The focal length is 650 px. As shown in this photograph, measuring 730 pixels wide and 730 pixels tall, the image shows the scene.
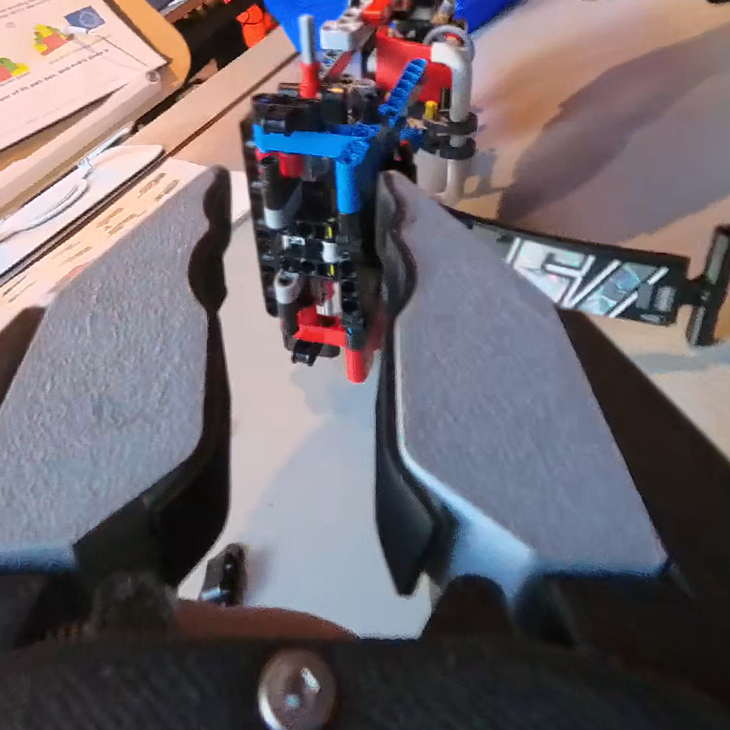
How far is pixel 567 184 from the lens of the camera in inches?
11.40

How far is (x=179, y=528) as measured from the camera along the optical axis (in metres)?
0.07

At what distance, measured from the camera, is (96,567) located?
0.07 metres

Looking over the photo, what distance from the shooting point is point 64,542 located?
0.07 metres

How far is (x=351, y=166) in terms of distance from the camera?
0.539 feet

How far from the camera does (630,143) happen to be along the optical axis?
0.956 ft

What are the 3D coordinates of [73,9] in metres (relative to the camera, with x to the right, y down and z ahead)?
(-0.270, -0.333, 0.531)

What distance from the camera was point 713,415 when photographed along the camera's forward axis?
0.19 m

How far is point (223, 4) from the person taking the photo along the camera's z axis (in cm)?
196.6

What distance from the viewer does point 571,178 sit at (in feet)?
0.96
